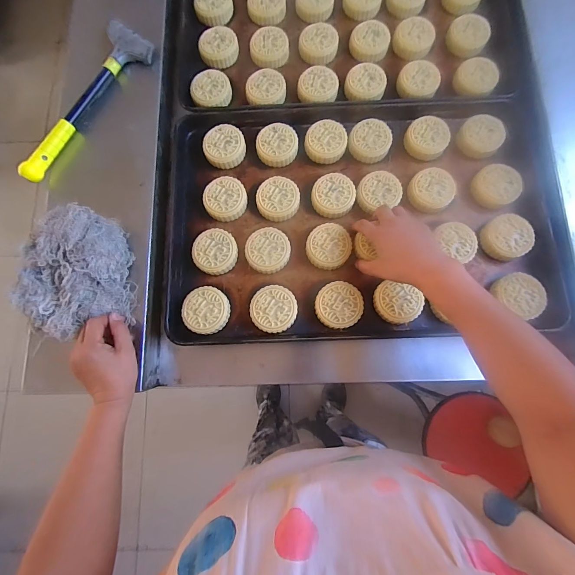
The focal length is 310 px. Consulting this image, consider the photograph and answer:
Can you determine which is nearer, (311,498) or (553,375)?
(311,498)

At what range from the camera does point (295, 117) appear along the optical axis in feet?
1.76

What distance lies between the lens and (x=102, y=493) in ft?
1.09

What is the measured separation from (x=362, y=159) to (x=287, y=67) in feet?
0.77

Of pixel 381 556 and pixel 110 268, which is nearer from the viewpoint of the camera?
pixel 381 556

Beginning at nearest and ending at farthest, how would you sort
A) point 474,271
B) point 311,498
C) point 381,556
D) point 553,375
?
point 381,556 < point 311,498 < point 553,375 < point 474,271

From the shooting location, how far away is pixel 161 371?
50.5 cm

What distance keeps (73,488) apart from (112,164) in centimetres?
46.5

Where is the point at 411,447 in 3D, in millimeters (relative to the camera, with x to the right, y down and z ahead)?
(509, 655, 1271)

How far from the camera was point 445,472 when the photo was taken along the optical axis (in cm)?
33.4

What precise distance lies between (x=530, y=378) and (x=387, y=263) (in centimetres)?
19.9

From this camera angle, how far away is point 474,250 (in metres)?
0.48

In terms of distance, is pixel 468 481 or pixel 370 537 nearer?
pixel 370 537

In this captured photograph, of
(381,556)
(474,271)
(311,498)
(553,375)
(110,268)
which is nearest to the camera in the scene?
(381,556)

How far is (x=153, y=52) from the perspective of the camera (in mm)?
546

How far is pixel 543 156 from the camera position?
48.9 centimetres

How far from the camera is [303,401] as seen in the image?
1.26 m

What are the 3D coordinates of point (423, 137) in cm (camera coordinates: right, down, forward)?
(22.9, -25.4, 52.3)

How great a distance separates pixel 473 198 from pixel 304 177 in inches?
11.09

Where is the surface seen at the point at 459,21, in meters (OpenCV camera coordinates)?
(0.310, -0.481, 0.561)

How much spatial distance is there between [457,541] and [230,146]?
0.56m

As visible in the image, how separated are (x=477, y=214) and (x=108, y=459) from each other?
0.62 metres

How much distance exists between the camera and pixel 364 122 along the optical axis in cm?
53.0
